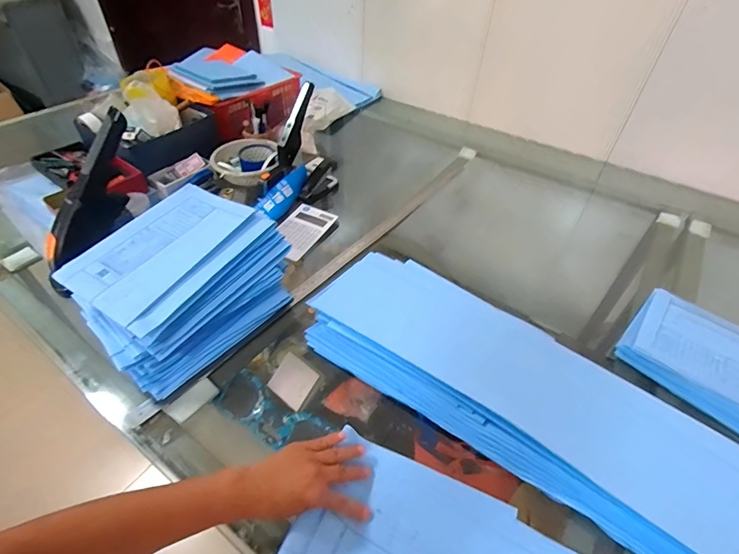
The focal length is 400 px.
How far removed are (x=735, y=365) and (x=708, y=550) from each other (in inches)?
12.47

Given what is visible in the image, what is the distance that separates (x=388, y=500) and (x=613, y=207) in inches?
51.63

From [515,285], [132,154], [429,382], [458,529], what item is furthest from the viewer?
[515,285]

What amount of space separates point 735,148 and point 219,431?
6.081 ft

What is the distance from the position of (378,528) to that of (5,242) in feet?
3.881

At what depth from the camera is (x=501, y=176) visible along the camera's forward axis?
1641mm

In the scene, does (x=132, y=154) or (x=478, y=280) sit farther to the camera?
(x=478, y=280)

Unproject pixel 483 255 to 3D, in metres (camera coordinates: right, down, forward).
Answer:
(0.540, -0.103, 1.886)

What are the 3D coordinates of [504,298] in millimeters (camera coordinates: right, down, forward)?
(660, 103, 1949)

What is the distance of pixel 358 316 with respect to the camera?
916mm

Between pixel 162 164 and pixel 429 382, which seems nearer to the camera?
pixel 429 382

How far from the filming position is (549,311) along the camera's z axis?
6.030 ft

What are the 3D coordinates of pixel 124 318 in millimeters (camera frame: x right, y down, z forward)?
(-364, 61, 594)

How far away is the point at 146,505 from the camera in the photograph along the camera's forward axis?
1.362 feet

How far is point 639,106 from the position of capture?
45.86 inches

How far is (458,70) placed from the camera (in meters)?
1.446

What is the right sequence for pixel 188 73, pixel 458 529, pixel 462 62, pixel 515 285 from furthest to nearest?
pixel 515 285, pixel 462 62, pixel 188 73, pixel 458 529

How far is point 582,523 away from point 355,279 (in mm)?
572

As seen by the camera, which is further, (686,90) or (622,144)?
(622,144)

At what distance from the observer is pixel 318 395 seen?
1.460 metres

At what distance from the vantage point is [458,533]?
0.522 m

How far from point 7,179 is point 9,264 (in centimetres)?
32.7

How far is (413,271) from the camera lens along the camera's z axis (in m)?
0.852
